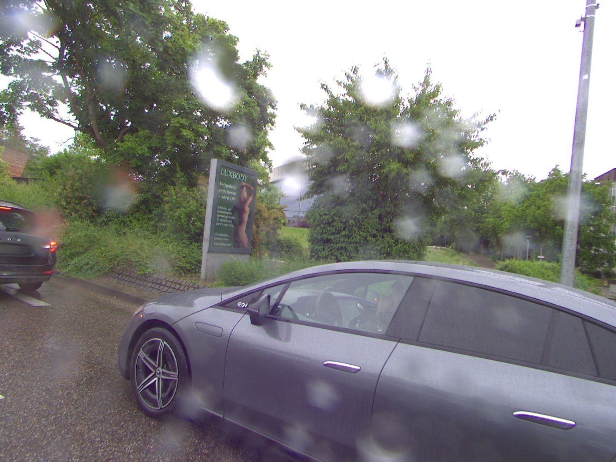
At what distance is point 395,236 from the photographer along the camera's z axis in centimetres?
757

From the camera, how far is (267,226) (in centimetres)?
1045

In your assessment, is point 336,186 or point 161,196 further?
point 161,196

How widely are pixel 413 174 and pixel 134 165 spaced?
25.8 feet

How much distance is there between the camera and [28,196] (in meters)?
18.4

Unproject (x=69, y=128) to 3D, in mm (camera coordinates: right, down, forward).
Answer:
(-9541, -3925, 15319)

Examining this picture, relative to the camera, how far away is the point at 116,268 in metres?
8.72

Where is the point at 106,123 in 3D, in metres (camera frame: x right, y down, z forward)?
(-6.44, -3.31, 12.23)

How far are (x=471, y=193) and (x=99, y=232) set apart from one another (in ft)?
29.2

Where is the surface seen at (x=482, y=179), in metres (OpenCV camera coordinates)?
(3.32, -0.94, 7.23)

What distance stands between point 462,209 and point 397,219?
141 cm

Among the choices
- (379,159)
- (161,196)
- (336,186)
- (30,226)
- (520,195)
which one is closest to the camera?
(30,226)

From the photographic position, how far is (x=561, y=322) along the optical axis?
183 cm

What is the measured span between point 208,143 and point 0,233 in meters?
5.96

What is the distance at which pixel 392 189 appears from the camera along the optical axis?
7.87 metres

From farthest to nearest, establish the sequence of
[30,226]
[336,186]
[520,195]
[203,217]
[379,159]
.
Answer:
[520,195] > [203,217] > [336,186] > [379,159] > [30,226]

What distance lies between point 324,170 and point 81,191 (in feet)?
26.0

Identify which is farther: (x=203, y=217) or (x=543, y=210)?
(x=543, y=210)

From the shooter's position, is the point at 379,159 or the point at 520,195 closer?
the point at 379,159

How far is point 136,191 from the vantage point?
10.8 meters

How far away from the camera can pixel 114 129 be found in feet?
42.6

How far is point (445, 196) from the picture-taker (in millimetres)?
7783

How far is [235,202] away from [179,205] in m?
2.11
